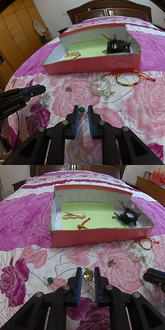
How far from the camera would you say the pink box near (97, 237) is in centimetres? Use a full sentence. -> The distance from the camera to the pink box near (97, 237) comes out to 17.4cm.
Which is closer: pixel (63, 304), the floral bed near (16, 216)? Use a full sentence. -> Of pixel (63, 304) and the floral bed near (16, 216), the camera is closer to pixel (63, 304).
Could you figure out which of pixel (88, 216) and the gold earring near (88, 275) is farther away? Use a full sentence. -> Comparing how far pixel (88, 216) and the gold earring near (88, 275) are from the camera, the farther is pixel (88, 216).
camera to pixel (114, 210) distance pls
Measure in centimetres. Use a full sentence. -> Seen from the camera, pixel (114, 210) lies at a depth of 29.7cm.
Camera distance of pixel (69, 201) in centimetres? Use a full sentence. -> Pixel (69, 201) is at a depth of 25.9cm.
How far away does pixel (160, 241) sit from the point where this was shot in centimetres? Use a full sentence. -> The depth of pixel (160, 241) is 21.9cm.
